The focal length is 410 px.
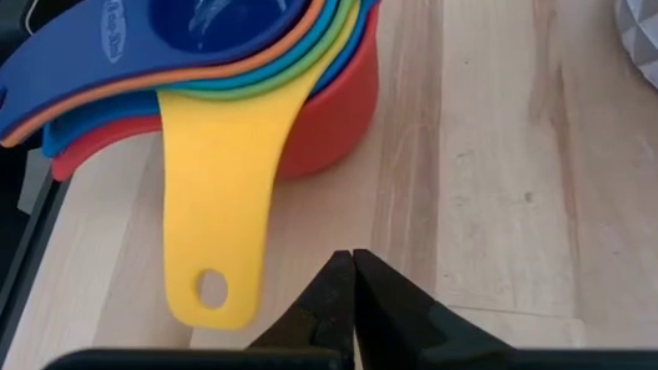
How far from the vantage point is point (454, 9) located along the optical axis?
0.197 meters

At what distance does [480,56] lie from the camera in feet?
0.603

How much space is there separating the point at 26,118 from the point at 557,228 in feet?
0.591

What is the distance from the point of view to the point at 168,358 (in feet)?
0.110

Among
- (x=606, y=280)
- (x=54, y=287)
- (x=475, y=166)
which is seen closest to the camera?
(x=606, y=280)

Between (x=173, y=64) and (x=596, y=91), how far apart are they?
0.159 metres

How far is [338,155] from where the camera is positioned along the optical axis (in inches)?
6.41

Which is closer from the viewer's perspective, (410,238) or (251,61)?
(251,61)

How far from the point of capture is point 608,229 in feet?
0.471

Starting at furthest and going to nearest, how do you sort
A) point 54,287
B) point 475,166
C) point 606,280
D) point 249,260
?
point 54,287 > point 475,166 > point 606,280 > point 249,260

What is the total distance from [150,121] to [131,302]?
9.2 centimetres

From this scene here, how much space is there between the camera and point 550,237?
147 millimetres

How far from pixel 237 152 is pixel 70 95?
5.3 centimetres

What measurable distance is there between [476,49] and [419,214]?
8.3 cm

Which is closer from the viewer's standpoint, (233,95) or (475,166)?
(233,95)

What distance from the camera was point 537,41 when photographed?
180mm

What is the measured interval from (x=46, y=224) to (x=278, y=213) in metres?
0.128

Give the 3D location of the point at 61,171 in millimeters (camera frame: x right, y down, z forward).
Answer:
(-89, -5, 129)

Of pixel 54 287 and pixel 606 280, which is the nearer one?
pixel 606 280

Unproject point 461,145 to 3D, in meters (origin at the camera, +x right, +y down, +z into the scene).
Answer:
(0.054, -0.016, 0.169)

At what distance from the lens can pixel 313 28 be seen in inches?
4.57

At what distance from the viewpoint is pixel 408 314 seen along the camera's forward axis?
2.70 inches

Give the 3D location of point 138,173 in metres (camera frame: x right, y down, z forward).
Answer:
(-0.097, -0.006, 0.200)
